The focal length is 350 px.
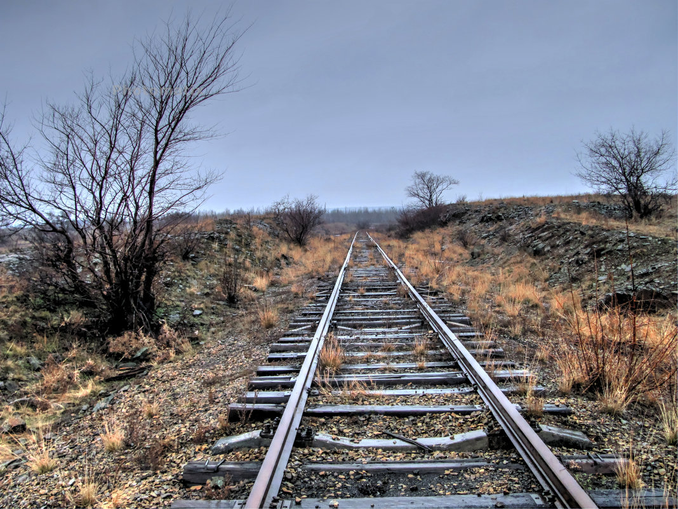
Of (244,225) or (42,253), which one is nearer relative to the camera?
(42,253)

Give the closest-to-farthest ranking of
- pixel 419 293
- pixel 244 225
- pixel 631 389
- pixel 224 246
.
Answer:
pixel 631 389 → pixel 419 293 → pixel 224 246 → pixel 244 225

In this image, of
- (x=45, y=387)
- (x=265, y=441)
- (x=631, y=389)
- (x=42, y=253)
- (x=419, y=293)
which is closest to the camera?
(x=265, y=441)

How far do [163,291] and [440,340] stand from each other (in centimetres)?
556

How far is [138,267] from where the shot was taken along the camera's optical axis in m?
5.75

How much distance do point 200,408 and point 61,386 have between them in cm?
208

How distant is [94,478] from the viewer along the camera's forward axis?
8.18 feet

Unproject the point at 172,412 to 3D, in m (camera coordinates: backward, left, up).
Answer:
(-3.42, 1.64, -1.55)

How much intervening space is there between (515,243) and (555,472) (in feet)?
38.3

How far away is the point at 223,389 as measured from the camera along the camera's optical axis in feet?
12.2

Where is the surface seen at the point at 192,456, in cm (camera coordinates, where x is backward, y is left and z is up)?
(-262, 111, -152)

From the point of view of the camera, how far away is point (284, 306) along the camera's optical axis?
280 inches

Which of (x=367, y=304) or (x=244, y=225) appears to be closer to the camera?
(x=367, y=304)

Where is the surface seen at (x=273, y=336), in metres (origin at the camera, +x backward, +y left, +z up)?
(-5.42, 1.03, -1.28)

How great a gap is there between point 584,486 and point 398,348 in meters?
2.51

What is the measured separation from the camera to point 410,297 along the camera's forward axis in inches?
279

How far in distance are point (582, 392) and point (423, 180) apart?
32.5m

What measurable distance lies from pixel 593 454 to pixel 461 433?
857 millimetres

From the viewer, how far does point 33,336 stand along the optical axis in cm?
498

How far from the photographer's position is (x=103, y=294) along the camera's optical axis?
17.5ft

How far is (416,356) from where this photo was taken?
4215 millimetres

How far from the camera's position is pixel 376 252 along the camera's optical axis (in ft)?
54.7

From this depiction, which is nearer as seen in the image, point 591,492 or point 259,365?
point 591,492
